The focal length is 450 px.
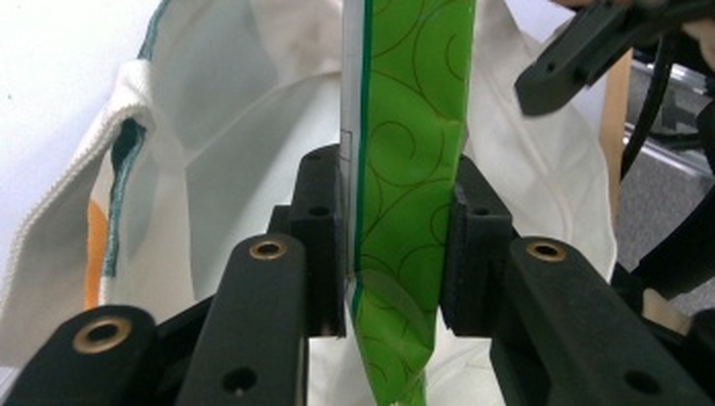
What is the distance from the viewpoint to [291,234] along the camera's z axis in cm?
8.5

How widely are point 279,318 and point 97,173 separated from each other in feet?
0.279

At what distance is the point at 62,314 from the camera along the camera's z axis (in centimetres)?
13.2

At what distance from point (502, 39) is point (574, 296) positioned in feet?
0.734

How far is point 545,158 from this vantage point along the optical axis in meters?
0.227

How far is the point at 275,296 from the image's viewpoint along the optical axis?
6.6cm

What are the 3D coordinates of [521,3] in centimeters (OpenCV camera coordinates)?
(15.5, -18.9, 41.6)

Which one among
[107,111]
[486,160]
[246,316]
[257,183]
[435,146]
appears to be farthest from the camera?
[257,183]

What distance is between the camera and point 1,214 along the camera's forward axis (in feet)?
0.767

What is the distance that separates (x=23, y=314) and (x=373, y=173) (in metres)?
0.109

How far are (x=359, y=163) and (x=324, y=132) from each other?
8.62 inches

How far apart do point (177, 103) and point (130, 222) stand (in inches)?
5.04

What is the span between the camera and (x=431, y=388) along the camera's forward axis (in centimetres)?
15.8

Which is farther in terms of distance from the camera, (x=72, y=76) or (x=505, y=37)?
(x=72, y=76)

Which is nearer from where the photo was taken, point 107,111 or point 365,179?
point 365,179

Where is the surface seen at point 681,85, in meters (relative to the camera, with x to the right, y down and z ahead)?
(1.043, -0.380, 1.427)

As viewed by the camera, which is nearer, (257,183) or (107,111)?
(107,111)

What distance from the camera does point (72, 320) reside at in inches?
2.46

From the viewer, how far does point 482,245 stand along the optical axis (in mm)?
85

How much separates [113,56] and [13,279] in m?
0.233

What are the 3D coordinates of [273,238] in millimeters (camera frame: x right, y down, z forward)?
(-15, 6, 81)

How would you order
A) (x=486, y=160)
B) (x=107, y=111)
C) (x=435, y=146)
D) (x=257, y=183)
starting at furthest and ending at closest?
(x=257, y=183), (x=486, y=160), (x=107, y=111), (x=435, y=146)

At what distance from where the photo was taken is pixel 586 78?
0.151 metres
